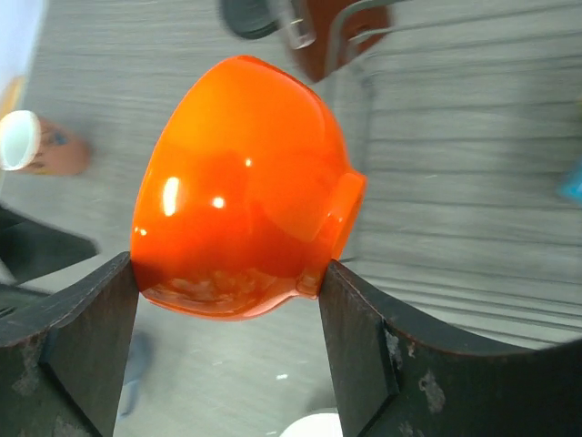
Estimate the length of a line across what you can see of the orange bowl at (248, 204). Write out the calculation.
Physical size ≈ 9.1 cm
Edge pixels: (204, 316), (294, 79)
Apparent size = sqrt((294 - 204)^2 + (316 - 79)^2) = 254 px
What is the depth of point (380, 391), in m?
0.087
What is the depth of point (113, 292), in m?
0.116
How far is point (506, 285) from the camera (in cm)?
34.9
